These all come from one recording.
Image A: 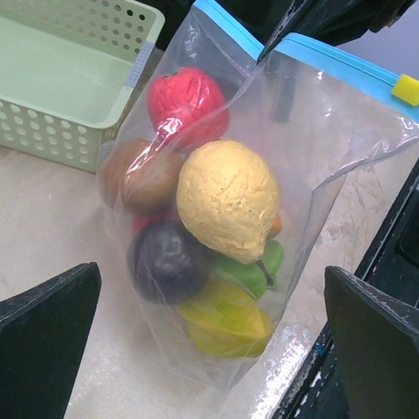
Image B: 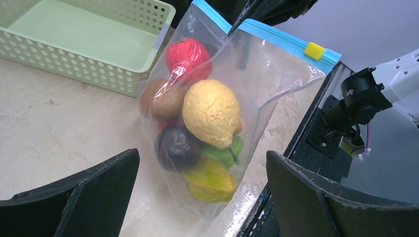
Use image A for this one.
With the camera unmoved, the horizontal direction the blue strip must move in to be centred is left.
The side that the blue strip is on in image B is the right.
